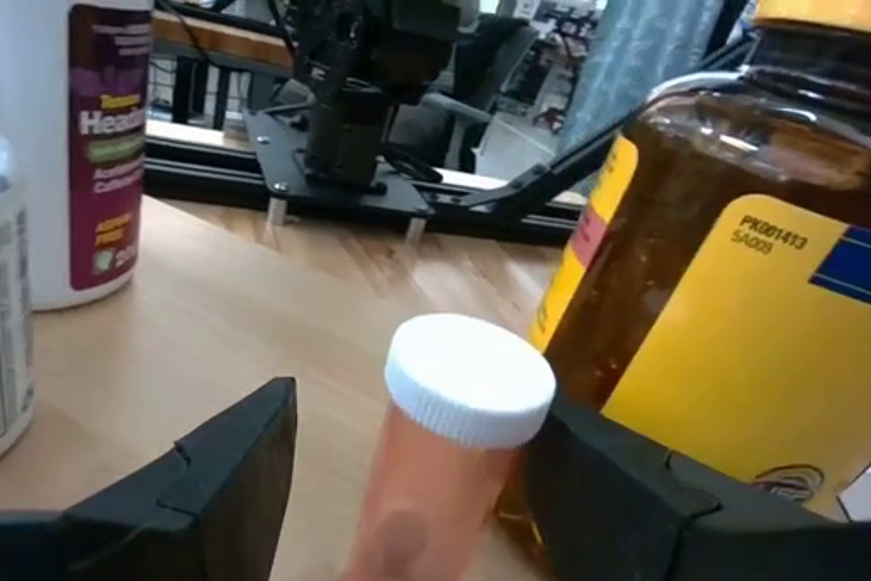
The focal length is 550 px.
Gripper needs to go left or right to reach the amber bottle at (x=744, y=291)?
right
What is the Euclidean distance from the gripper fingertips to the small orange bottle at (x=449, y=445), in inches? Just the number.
1.1
